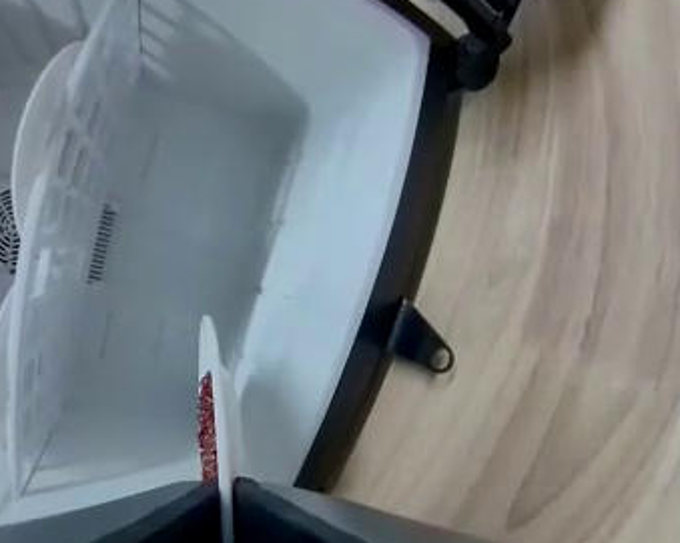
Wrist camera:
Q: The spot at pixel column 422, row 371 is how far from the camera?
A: 18.0 centimeters
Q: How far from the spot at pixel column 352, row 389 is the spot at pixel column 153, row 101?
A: 32.8 centimeters
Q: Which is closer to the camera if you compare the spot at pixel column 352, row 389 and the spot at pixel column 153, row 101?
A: the spot at pixel column 352, row 389
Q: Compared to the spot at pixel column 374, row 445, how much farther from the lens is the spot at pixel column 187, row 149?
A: 10.5 centimeters
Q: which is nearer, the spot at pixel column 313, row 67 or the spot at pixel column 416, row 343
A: the spot at pixel column 416, row 343
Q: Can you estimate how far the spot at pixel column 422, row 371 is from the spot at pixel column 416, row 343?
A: 2.5 centimeters
